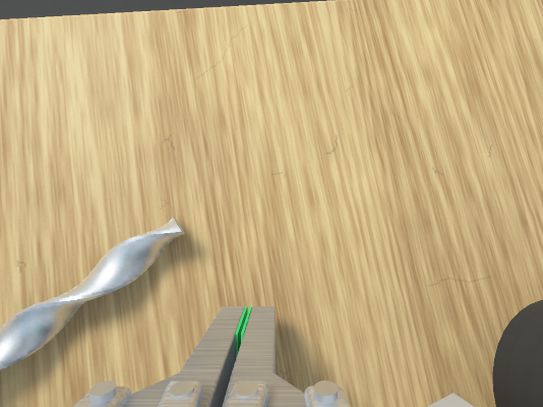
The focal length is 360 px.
[request] Is the drill bit leftwards compared to the claw?
[reply] yep
[request] Need to align with the surface at x=378, y=265: what's my horizontal and vertical correction?
[reply] 1.8 inches to the right and 0.7 inches up
[request] gripper pushed 2 inches where it points... still short of the surface at x=312, y=82?
[reply] nope
[request] Where does the surface at x=312, y=82 sit, left or right, with respect to the gripper?
[reply] right
[request] Is the gripper currently to the right of the surface at x=332, y=346, so that it must move left?
[reply] nope
[request] Along the approach direction, how far is the surface at x=332, y=346 past the fingertips?
[reply] 0.4 inches
[request] How far ahead of the fingertips, along the approach axis, is the surface at x=378, y=265?
[reply] 0.8 inches
